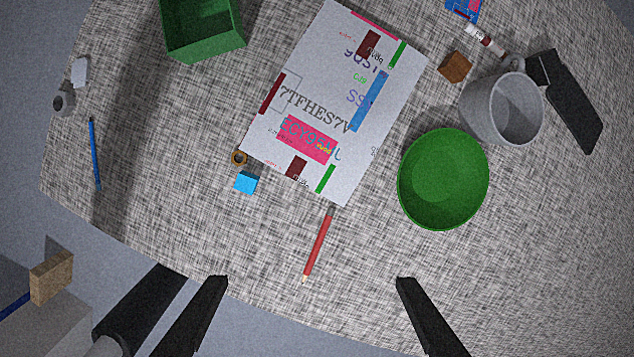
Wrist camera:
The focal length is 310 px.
**Depth to the spot at x=23, y=134, please.
A. 44 centimetres
B. 71 centimetres
C. 116 centimetres**
C

**Please verify whether the lens is less than 70 centimetres from the block located at x=246, y=182.
A. No
B. Yes**
B

**Find the depth of the bin located at x=199, y=25.
A. 19 centimetres
B. 6 centimetres
C. 11 centimetres
D. 35 centimetres**
D

**Does the book located at x=334, y=102 fall at a range of less than 27 centimetres from the camera?
A. No
B. Yes**
A

